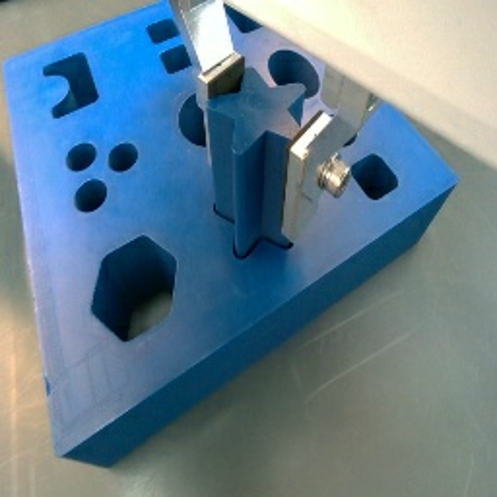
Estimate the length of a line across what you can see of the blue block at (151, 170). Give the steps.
Actual size ≈ 23.3 cm
Edges: (59, 42), (277, 344)
Size in pixels = sqrt((277 - 59)^2 + (344 - 42)^2) = 372 px
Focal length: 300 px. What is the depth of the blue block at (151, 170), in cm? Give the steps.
Distance = focal length * actual size / size in pixels = 300 * 23.3 / 372 = 18.8 cm
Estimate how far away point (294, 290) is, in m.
0.143
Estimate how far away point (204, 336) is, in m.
0.134
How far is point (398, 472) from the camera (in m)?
0.158
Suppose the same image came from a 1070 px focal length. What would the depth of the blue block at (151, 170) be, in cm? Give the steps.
Distance = focal length * actual size / size in pixels = 1070 * 23.3 / 372 = 67.0 cm
